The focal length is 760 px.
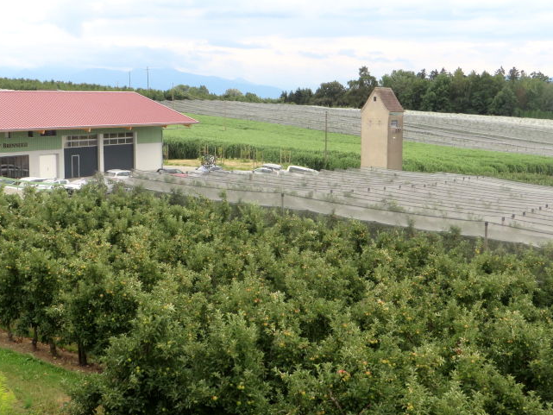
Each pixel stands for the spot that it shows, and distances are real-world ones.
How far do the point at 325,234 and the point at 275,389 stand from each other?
10252 mm

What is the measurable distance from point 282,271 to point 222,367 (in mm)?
5914

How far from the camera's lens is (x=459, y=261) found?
19.1m

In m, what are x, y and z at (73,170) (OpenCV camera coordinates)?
(-13.46, -2.46, 50.22)

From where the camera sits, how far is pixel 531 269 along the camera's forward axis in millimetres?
18144

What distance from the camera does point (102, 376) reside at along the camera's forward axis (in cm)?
1227

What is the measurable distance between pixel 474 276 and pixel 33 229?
11.7 metres

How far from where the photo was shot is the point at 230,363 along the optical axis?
36.9 ft

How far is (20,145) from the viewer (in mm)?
46628

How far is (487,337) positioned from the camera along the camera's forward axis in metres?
12.7

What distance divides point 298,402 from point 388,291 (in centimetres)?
469

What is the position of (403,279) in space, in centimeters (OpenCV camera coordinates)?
(295, 167, 1787)

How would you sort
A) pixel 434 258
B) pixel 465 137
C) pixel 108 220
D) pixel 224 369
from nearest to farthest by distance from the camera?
1. pixel 224 369
2. pixel 434 258
3. pixel 108 220
4. pixel 465 137

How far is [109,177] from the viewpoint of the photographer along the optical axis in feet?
112

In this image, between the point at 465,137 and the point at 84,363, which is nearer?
the point at 84,363

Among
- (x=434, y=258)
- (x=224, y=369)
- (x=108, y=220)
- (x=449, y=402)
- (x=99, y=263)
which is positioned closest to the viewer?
(x=449, y=402)

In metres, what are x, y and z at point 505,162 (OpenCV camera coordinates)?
(18.00, -3.54, 60.62)

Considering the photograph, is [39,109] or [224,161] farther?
[224,161]

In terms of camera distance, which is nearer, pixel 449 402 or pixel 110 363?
pixel 449 402

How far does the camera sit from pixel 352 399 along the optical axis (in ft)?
33.4

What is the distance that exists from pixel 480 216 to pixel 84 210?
12383 mm

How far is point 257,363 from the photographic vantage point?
1119cm

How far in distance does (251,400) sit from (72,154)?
1638 inches
